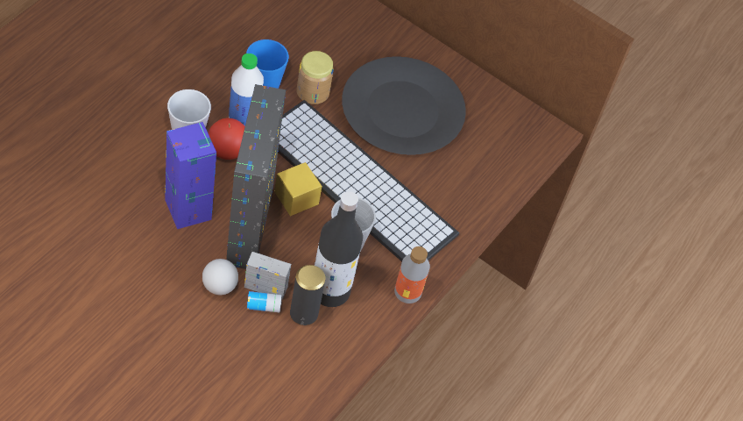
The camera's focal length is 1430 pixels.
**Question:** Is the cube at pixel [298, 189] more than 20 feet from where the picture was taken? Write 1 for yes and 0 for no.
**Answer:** 0

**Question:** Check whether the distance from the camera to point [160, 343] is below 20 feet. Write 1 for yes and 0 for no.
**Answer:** 1

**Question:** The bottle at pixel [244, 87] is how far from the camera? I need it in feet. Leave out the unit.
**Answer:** 9.1

